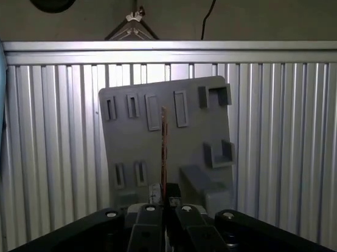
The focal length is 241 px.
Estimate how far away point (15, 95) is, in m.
0.373
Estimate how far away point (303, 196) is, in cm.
42.6
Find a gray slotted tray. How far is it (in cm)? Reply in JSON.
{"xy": [191, 129], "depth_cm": 39.3}
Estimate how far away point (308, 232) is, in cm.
43.3
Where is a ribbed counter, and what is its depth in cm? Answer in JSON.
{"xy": [52, 152], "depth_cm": 38.6}
